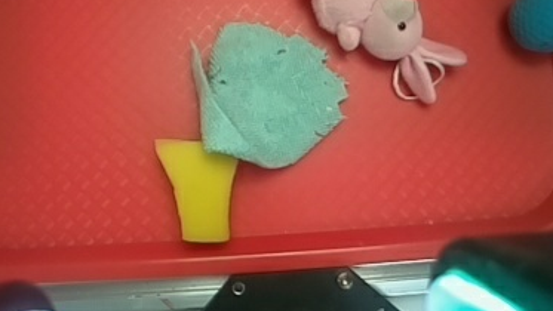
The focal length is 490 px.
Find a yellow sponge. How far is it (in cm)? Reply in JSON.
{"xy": [203, 194], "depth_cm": 25.9}
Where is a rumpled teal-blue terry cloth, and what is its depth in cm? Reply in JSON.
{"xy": [266, 94], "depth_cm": 27.4}
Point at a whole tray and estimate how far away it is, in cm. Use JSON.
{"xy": [28, 71], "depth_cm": 28.6}
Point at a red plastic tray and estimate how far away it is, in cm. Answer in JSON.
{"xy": [28, 0], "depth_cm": 28.9}
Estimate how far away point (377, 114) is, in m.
0.289
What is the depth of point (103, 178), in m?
0.282
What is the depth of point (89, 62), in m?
0.287
